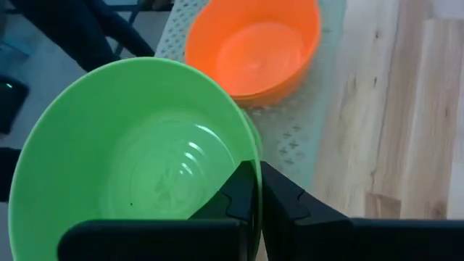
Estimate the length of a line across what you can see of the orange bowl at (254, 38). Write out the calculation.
True size ≈ 12.1 cm
Opposite edges: (185, 52), (315, 52)
Apparent size = 315 − 185 = 130 px
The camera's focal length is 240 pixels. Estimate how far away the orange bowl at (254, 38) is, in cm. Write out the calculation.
Distance = focal length × true size ÷ apparent size = 240 × 12.1 ÷ 130 = 22.3 cm
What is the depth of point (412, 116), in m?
0.304
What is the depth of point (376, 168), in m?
0.301
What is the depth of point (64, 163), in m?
0.134
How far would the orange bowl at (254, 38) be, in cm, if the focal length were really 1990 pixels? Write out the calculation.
Distance = focal length × true size ÷ apparent size = 1990 × 12.1 ÷ 130 = 185.2 cm
